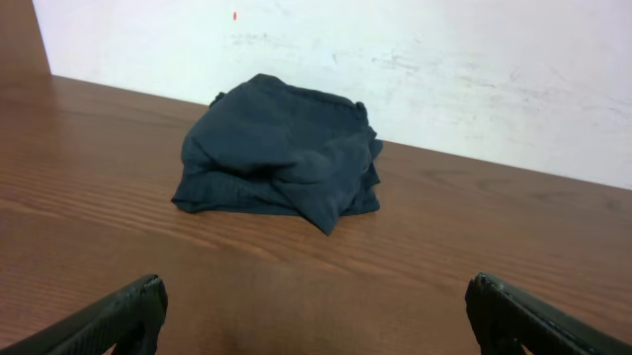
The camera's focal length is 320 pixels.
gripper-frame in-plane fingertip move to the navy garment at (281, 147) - 4.1 centimeters left and 5.6 centimeters down
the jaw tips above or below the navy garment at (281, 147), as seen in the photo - below
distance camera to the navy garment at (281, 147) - 36.1 centimeters
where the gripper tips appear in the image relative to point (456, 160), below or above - below
